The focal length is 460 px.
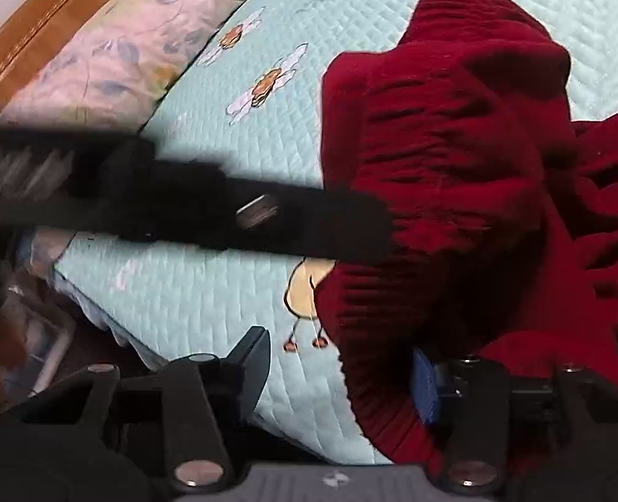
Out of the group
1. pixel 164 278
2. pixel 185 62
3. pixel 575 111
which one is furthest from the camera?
pixel 185 62

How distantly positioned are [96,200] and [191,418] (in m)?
0.041

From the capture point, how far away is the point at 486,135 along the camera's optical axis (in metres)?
0.101

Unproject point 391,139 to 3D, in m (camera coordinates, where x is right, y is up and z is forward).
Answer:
(0.019, 0.026, 0.107)

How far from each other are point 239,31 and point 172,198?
799 mm

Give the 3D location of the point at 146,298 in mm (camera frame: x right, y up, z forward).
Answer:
(-160, -47, 433)

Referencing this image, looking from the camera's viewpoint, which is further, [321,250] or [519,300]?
[519,300]

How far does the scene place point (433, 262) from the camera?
109 millimetres

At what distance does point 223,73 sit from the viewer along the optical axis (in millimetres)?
671

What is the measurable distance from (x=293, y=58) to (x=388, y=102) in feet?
1.517

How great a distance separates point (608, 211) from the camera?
0.499 ft

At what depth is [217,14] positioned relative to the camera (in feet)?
3.106

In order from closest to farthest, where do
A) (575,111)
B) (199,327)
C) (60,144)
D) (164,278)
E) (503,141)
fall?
(60,144) < (503,141) < (575,111) < (199,327) < (164,278)

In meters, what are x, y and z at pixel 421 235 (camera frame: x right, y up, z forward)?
(0.027, 0.004, 0.109)

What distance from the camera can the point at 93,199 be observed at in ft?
0.246

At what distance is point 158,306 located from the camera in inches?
15.98

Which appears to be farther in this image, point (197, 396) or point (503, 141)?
point (503, 141)

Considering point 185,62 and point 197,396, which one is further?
point 185,62

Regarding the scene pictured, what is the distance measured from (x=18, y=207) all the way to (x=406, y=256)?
0.281ft

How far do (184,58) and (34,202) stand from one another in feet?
3.121

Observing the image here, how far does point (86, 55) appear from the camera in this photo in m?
0.800

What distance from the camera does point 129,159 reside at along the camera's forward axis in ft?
0.242

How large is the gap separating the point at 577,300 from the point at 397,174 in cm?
6.8
